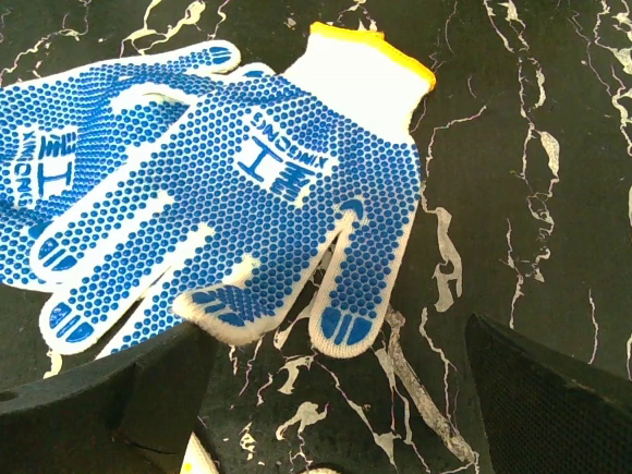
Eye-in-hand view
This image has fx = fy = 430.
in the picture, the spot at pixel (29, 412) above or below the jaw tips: below
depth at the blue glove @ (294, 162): 21.1 centimetres
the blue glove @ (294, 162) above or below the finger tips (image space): above
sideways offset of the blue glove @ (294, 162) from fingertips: 2.5 centimetres to the left
